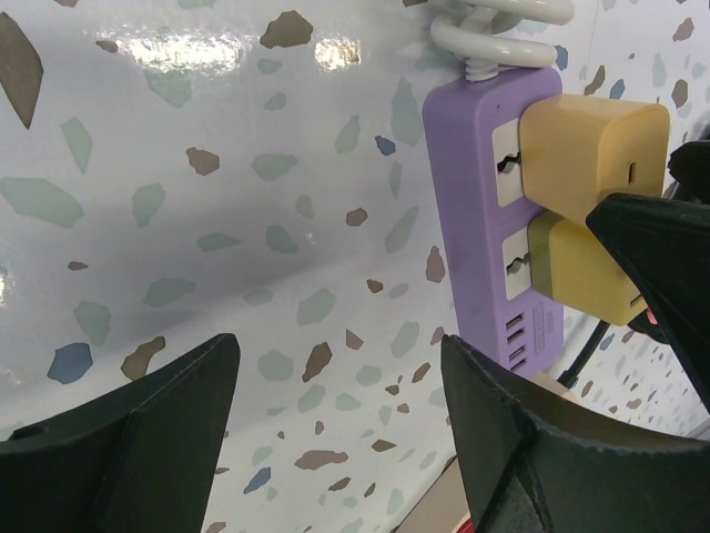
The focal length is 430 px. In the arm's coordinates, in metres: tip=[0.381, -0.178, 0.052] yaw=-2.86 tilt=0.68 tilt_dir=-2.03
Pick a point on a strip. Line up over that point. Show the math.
Strip: pixel (477, 222)
Going straight down, the gripper lands at: (294, 297)
Gap right in the image ≈ 0.074 m
Gap up in the image ≈ 0.030 m
Image right, in the arm's axes = (cos(yaw), sin(yaw)) = (cos(-2.86), sin(-2.86)) = (-0.961, -0.278)
Image up, in the arm's axes = (-sin(yaw), cos(yaw)) = (0.278, -0.961)
Move = gap right * image right + gap up * image up = 0.074 * (-0.961, -0.278) + 0.030 * (0.278, -0.961) = (-0.063, -0.049) m
Goal = tip + move = (0.381, -0.178) + (-0.063, -0.049) = (0.318, -0.227) m
Length of the move = sqrt((-0.063)^2 + (-0.049)^2) = 0.080 m
Lined up already (within 0.02 m)? 0.080 >= 0.02, so no
